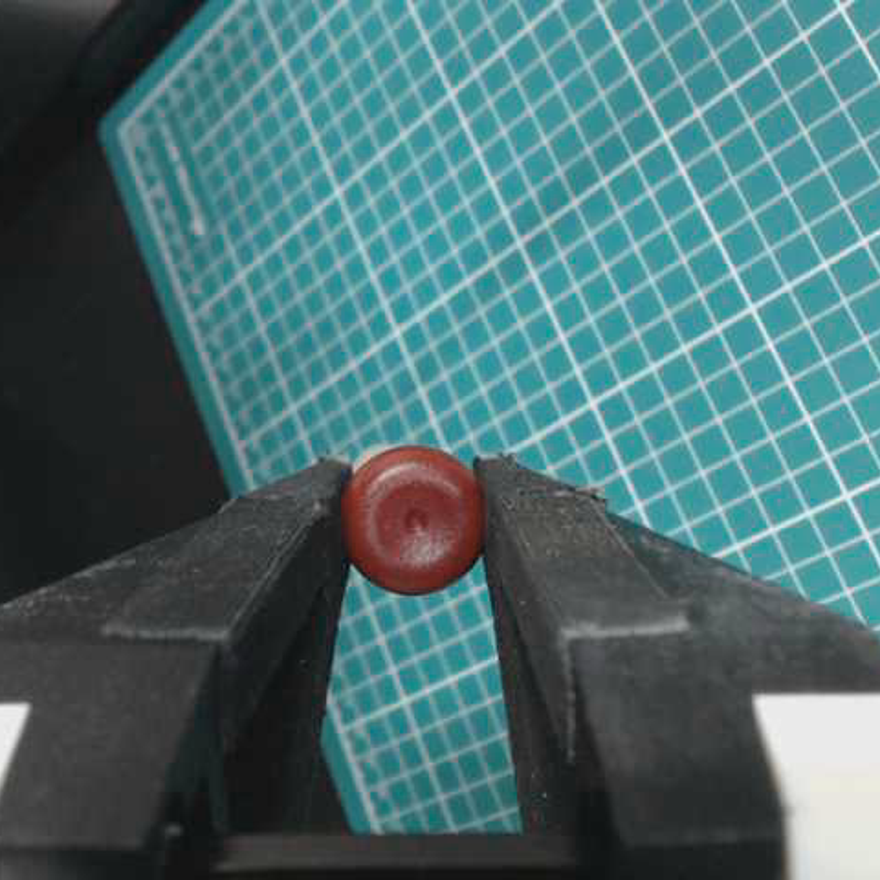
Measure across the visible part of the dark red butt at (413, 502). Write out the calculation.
Real size: about 1.9 cm
Opposite edges: (413, 446), (413, 594)
Size in pixels = 594 - 446 = 148 px
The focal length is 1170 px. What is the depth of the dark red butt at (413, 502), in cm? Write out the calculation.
Distance from the camera = focal length * real size / size in pixels = 1170 * 1.9 / 148 = 15.0 cm
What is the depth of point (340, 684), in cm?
37.6
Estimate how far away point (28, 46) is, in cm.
44.8
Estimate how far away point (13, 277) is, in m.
0.49
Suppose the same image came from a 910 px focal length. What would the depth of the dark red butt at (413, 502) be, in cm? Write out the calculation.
Distance from the camera = focal length * real size / size in pixels = 910 * 1.9 / 148 = 11.7 cm
